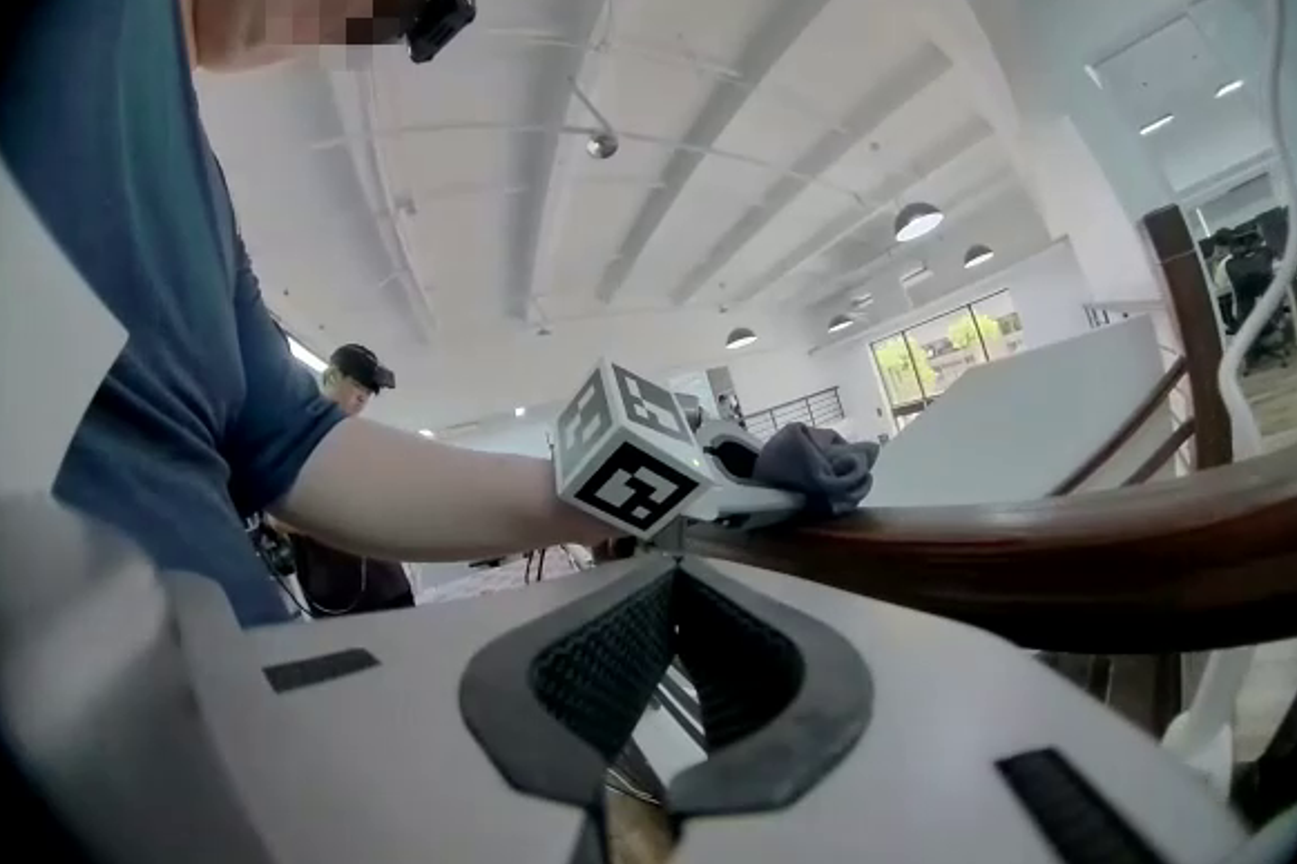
Before I do anything, I need to know how wide the cloth near (811, 461) is.
(1) 2.3 inches
(2) 3.3 inches
(3) 4.6 inches
(4) 1.6 inches
1
If I'm looking through this camera, how far away is the cloth near (811, 461)?
(1) 9.8 inches
(2) 3.0 inches
(3) 5.4 inches
(4) 17.9 inches
1
